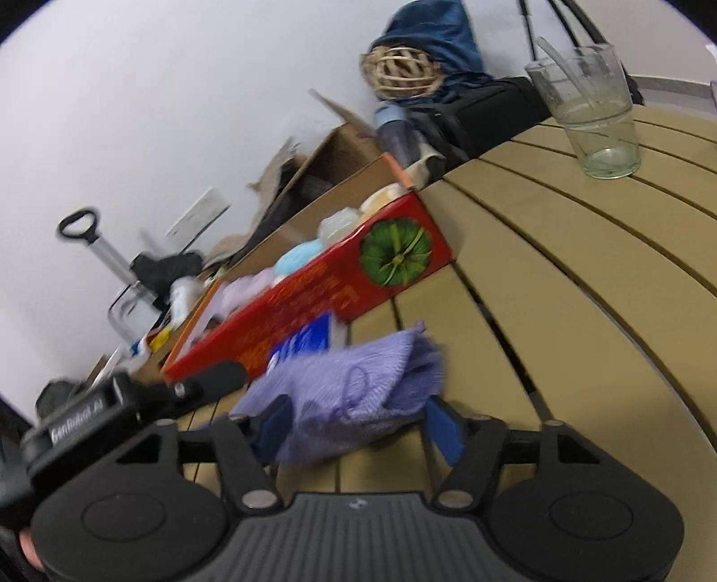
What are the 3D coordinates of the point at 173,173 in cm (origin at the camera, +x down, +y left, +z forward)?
(-49.1, 60.8, 88.6)

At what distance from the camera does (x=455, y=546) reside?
0.04 metres

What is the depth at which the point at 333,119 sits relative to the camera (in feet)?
2.73

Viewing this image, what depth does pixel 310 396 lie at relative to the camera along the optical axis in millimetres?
169

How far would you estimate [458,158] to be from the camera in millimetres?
424

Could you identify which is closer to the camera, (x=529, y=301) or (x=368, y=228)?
(x=529, y=301)

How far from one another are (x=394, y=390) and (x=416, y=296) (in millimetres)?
116

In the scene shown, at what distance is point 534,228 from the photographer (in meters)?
0.22

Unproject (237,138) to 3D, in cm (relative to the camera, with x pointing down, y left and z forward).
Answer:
(-56.3, 37.0, 85.3)

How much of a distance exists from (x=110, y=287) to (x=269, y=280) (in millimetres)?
1095

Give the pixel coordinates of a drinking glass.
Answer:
(592, 107)

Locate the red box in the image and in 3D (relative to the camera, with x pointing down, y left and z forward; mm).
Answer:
[322, 290], at (-27, 30, 269)

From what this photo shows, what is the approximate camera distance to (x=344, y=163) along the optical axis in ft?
1.88

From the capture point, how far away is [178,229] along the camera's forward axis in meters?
1.00

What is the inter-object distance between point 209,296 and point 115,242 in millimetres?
904

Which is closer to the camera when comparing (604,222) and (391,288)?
(604,222)

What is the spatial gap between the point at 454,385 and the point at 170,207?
1.12m

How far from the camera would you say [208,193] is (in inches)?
37.09

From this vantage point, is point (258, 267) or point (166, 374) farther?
point (258, 267)
